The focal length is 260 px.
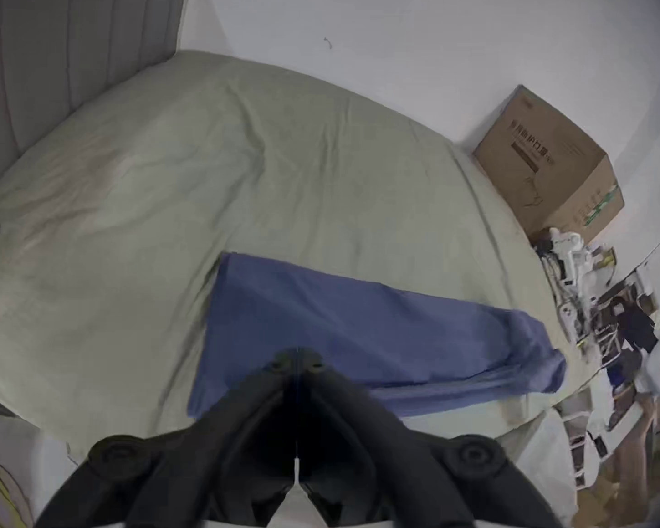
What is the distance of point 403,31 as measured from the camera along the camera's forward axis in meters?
0.720

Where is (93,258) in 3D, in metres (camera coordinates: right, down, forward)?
(-0.245, -0.001, 0.194)

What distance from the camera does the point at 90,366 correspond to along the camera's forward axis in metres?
0.146

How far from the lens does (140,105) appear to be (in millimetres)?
368

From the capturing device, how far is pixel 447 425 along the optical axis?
0.275 meters

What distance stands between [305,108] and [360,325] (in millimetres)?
589

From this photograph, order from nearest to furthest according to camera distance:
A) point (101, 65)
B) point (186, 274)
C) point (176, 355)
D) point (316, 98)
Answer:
1. point (176, 355)
2. point (186, 274)
3. point (101, 65)
4. point (316, 98)

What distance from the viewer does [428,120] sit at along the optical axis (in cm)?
106.7

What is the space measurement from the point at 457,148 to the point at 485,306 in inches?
39.07

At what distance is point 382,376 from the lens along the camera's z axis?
0.888ft

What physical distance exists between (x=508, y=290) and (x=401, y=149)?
48.4 centimetres

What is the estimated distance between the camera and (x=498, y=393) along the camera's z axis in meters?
0.331

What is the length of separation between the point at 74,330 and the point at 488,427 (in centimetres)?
52.3

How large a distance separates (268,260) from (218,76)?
654 mm

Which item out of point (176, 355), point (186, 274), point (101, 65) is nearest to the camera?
point (176, 355)

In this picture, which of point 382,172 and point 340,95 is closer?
point 382,172

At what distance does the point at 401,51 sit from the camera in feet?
2.600

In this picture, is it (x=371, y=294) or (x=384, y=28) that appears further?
(x=384, y=28)

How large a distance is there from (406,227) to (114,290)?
0.454m

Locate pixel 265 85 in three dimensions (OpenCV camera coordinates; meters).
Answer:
(-0.178, -0.531, 0.631)

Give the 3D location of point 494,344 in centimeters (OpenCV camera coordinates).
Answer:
(27.9, 13.8, 37.2)

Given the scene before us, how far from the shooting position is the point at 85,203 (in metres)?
0.216

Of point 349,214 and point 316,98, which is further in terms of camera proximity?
point 316,98
